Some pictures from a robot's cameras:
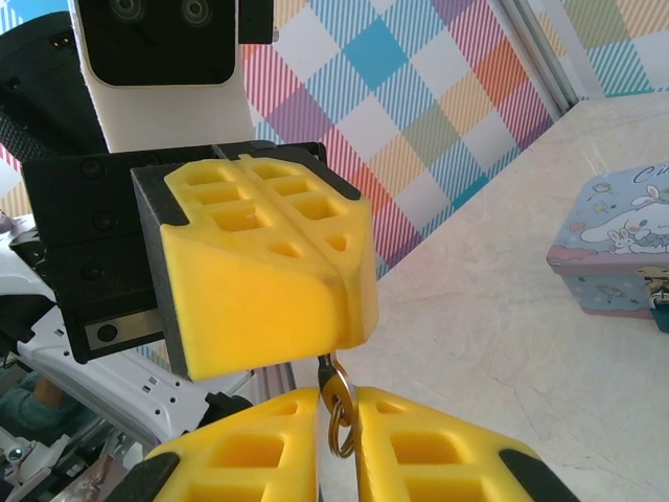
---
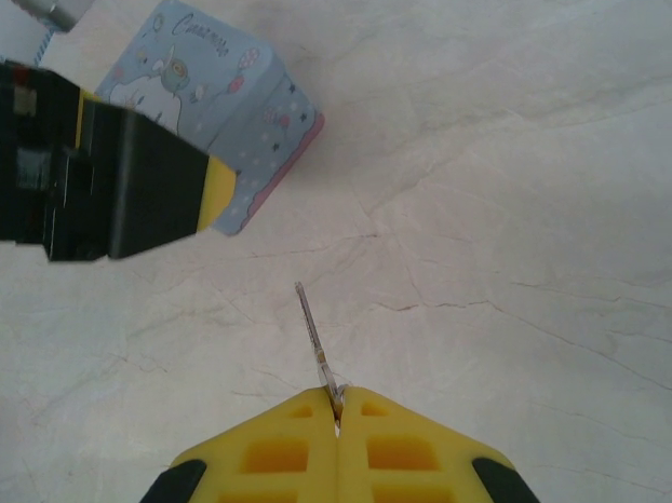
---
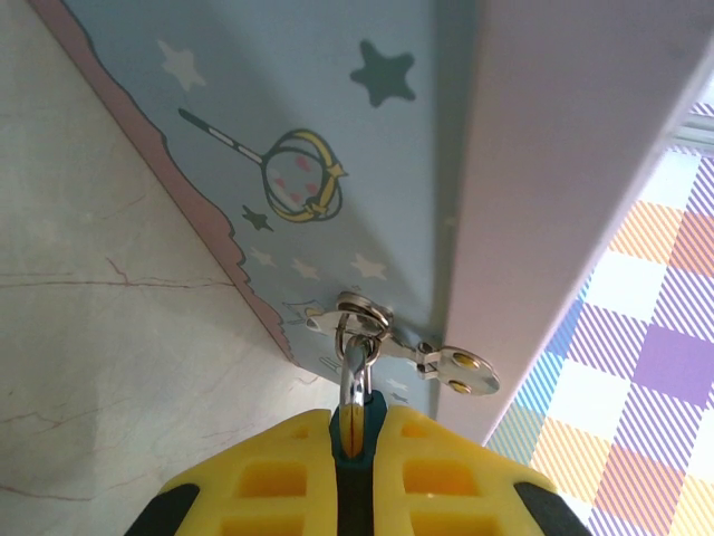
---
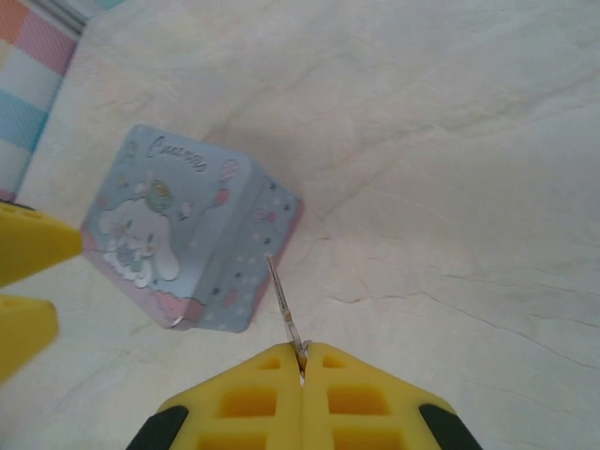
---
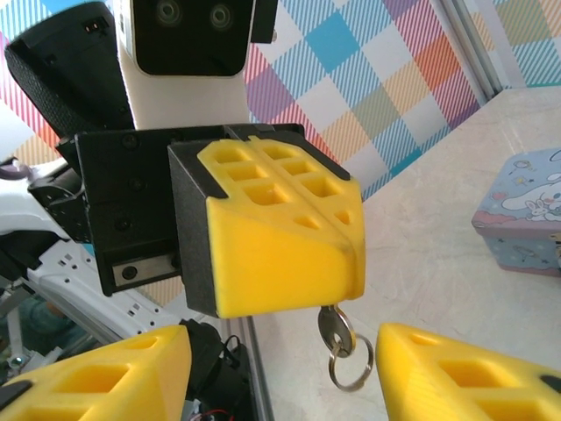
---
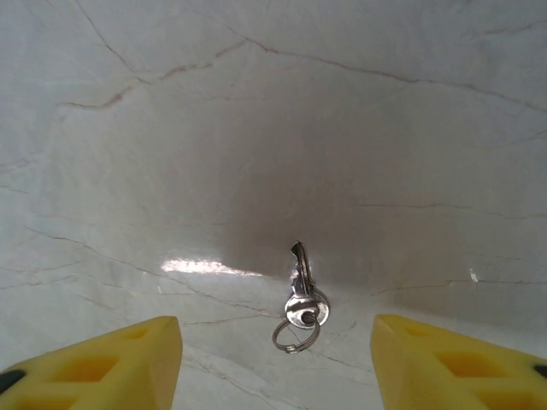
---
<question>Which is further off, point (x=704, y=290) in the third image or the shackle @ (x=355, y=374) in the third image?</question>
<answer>point (x=704, y=290) in the third image</answer>
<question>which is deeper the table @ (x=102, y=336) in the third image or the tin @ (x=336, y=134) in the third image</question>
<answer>table</answer>
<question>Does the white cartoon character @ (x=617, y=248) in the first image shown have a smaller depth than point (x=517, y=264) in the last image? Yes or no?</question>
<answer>No.</answer>
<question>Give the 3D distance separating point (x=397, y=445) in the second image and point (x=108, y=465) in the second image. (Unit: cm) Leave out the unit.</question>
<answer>33.8</answer>
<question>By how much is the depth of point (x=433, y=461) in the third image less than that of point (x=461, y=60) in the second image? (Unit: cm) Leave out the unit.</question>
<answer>22.4</answer>
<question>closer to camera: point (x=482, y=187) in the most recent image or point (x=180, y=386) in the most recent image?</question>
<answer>point (x=482, y=187) in the most recent image</answer>
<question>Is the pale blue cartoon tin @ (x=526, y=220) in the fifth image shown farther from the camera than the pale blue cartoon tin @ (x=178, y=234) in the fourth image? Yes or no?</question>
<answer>Yes.</answer>
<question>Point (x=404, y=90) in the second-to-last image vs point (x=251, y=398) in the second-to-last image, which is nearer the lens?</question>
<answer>point (x=251, y=398) in the second-to-last image</answer>
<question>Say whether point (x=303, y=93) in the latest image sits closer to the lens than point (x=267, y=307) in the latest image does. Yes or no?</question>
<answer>Yes.</answer>
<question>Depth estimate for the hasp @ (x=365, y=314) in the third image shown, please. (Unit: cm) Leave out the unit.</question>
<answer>8.7</answer>
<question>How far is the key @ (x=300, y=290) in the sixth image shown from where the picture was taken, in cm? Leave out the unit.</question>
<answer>10.9</answer>
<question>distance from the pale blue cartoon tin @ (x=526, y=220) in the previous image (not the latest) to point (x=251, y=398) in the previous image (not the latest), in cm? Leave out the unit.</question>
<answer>41.0</answer>
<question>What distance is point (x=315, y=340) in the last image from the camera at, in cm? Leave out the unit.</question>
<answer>11.3</answer>
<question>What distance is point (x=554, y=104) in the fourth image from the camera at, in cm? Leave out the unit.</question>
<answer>22.9</answer>
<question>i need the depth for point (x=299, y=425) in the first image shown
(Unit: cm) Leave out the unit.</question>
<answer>7.2</answer>
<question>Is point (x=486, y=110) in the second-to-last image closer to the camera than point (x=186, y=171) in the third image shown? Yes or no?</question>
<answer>No.</answer>
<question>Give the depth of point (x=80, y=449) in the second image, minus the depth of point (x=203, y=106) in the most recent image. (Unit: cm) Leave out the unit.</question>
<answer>24.1</answer>
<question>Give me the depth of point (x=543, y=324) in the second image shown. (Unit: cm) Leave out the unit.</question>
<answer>22.0</answer>
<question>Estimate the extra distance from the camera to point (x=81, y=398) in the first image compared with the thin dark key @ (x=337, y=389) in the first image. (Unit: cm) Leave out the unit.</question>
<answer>35.2</answer>
